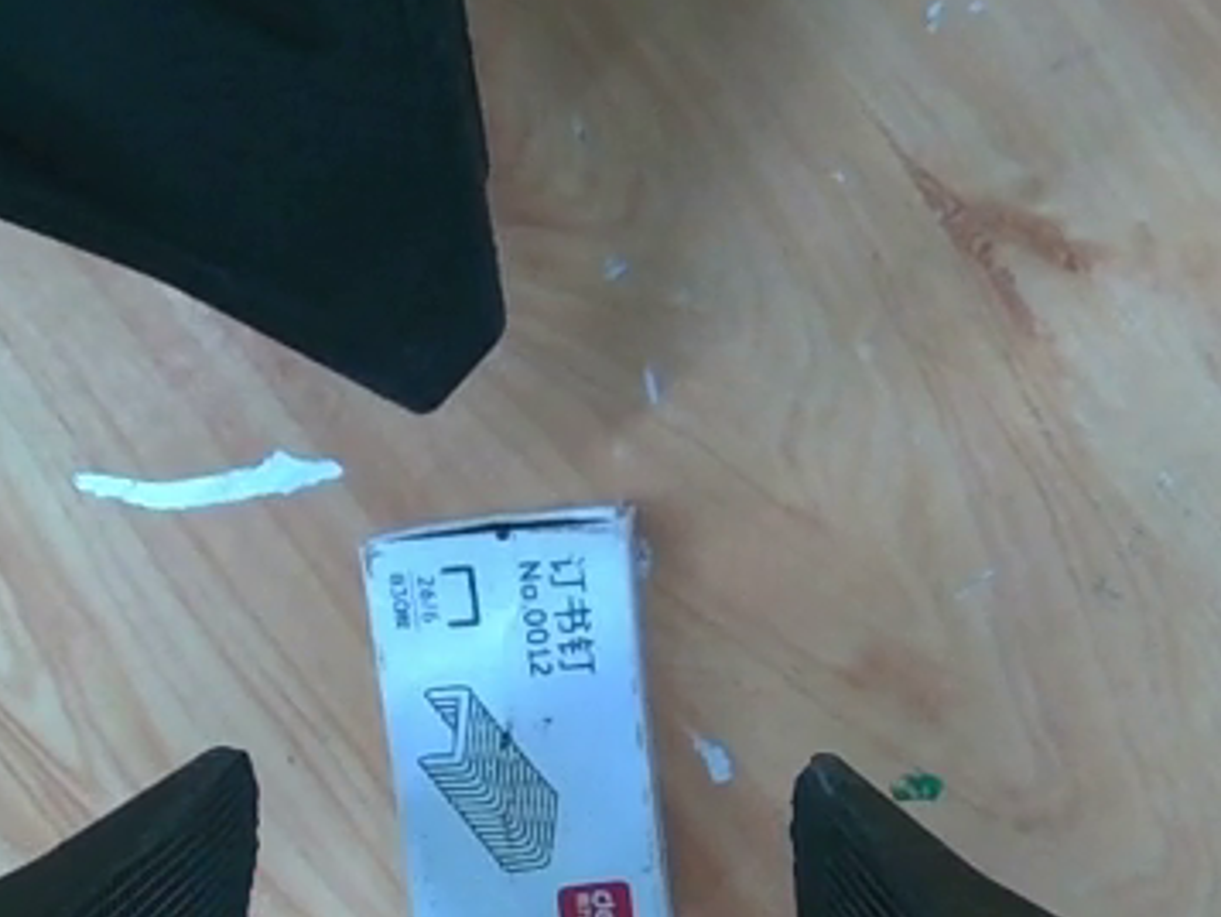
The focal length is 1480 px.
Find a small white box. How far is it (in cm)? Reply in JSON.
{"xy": [504, 593], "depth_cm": 16.5}
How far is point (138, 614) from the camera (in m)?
0.187
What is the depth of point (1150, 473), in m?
0.173
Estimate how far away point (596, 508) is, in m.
0.180
